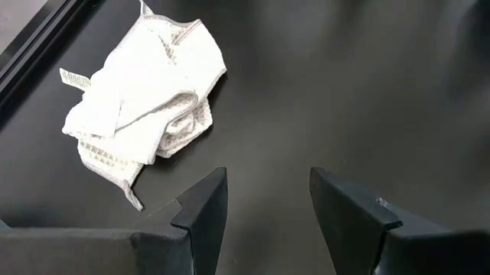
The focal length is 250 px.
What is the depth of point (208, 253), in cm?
7.4
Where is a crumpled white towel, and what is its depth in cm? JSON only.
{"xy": [145, 84], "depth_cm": 27.1}
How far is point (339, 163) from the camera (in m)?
0.293
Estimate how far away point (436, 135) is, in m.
0.306
